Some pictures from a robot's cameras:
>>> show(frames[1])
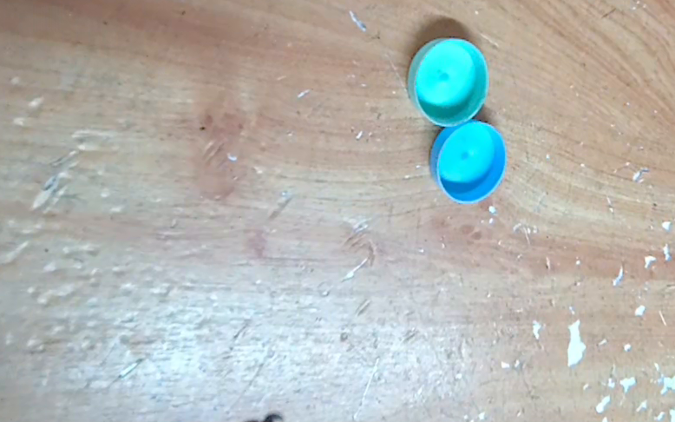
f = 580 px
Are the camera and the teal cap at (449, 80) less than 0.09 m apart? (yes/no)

No

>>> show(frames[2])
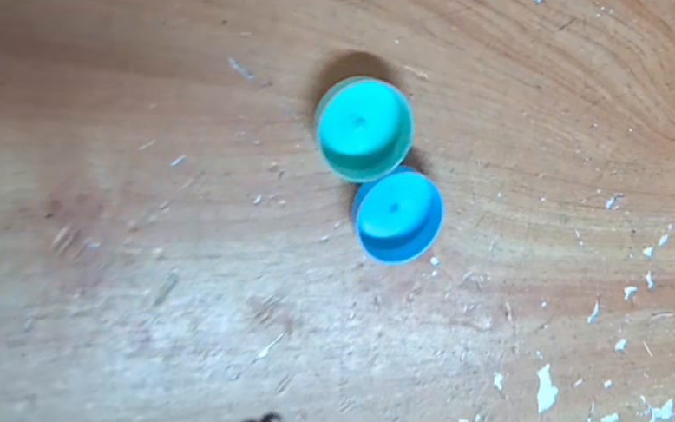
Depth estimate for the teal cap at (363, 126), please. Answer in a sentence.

Along the camera's viewing axis, the teal cap at (363, 126) is 0.163 m out.

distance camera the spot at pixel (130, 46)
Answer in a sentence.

The image puts the spot at pixel (130, 46) at a depth of 0.144 m.

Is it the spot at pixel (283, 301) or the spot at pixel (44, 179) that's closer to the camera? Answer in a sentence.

Between the spot at pixel (44, 179) and the spot at pixel (283, 301), the nearer to the camera turns out to be the spot at pixel (44, 179).

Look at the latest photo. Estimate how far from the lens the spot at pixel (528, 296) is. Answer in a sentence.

Relative to the camera, the spot at pixel (528, 296) sits at a depth of 0.206 m.

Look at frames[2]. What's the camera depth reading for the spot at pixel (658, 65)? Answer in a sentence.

Looking through the camera, the spot at pixel (658, 65) is about 0.186 m away.

